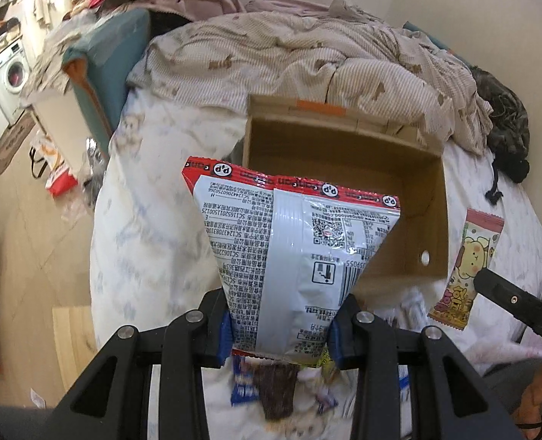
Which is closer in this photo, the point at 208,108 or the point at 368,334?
the point at 368,334

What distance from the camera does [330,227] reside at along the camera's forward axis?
0.087 meters

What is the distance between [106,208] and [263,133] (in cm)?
29.8

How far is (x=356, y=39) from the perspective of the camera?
513 mm

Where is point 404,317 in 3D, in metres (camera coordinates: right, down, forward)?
(0.206, 0.154, 0.299)

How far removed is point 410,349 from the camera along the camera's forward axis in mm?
61

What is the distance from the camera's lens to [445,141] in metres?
0.512

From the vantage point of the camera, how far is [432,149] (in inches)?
11.55

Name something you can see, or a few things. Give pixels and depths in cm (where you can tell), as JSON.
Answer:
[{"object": "open cardboard box", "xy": [435, 213], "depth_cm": 28.6}, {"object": "large silver-white snack bag", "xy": [296, 258], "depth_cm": 8.0}, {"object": "dark garment", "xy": [506, 125]}, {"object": "bed", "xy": [143, 243], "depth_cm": 30.7}, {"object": "washing machine", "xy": [10, 72]}, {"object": "rumpled striped duvet", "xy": [296, 56], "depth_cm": 50.8}]

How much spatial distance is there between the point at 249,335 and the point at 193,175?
6.9cm

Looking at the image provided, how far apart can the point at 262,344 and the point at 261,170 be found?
28.0cm

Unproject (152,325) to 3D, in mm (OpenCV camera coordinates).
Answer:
(-155, 138, 255)

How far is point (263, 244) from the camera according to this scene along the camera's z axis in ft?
0.265

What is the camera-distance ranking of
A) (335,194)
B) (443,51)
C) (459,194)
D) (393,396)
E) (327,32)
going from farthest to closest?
(443,51)
(327,32)
(459,194)
(335,194)
(393,396)

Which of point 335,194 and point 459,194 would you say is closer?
point 335,194

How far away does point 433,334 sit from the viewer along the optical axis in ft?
0.196

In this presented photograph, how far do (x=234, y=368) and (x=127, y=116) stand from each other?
1.766 feet

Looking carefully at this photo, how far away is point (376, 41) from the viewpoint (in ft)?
1.676
